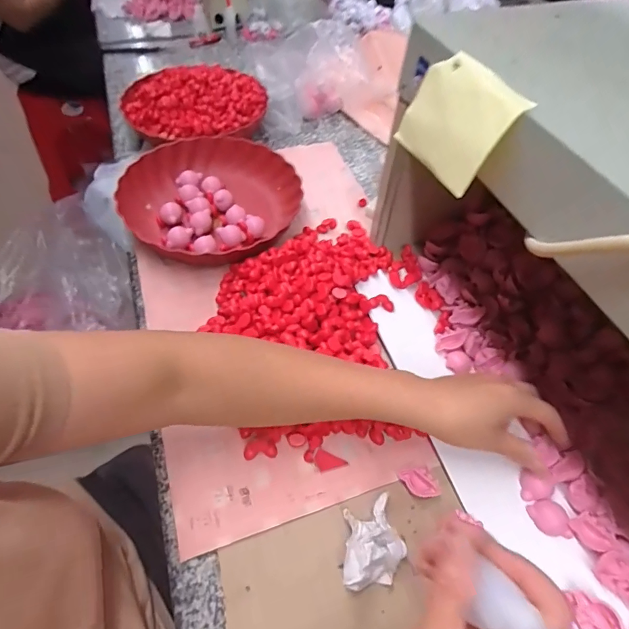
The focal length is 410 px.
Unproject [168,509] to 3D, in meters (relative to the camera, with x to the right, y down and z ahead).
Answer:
(-0.131, 0.176, 0.365)

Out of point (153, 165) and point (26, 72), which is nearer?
point (153, 165)

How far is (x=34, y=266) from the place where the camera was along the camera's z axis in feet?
4.133

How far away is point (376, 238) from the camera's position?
0.529 metres

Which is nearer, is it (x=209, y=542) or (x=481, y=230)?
(x=209, y=542)

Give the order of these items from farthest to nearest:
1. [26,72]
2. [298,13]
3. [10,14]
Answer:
1. [26,72]
2. [10,14]
3. [298,13]

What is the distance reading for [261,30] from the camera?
36.94 inches

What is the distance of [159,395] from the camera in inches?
11.80

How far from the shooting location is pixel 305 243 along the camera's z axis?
0.503 m

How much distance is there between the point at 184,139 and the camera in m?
0.619

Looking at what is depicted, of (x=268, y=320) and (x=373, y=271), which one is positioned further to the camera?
(x=373, y=271)

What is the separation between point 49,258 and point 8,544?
124.7 cm

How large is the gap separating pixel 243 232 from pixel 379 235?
182 mm

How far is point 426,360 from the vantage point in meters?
0.449

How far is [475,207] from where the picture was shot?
497 mm

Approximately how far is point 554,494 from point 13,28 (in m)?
1.510

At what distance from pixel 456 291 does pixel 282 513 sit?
30.7cm

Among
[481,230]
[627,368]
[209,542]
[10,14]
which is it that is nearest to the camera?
[209,542]

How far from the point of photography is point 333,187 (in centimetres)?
63.5

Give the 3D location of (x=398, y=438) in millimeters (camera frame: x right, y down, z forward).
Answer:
(84, 124, 405)

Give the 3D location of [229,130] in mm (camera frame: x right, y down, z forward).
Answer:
(-136, -294, 650)

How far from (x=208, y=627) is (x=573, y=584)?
0.297m

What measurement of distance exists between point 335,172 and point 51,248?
1.005 metres
